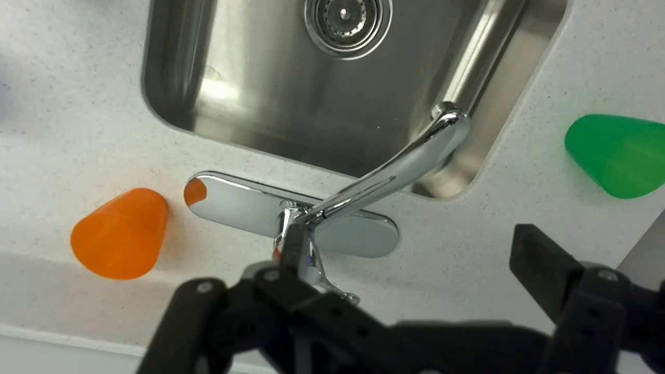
The green plastic cup at pixel [618, 156] is at a depth of 14 inches.
The spot at pixel [249, 40] has a depth from the camera of 20 inches.
The z-distance from the camera to the spot at pixel [58, 335] is 15 inches.
The distance of the chrome spout at pixel [390, 178] from the green plastic cup at pixel [618, 156] is about 9 inches.
A straight line from the spot at pixel [188, 227] to the spot at pixel [349, 211] would be 8 inches long.
In this image, the depth of the chrome spout at pixel [390, 178] is roughly 12 inches.
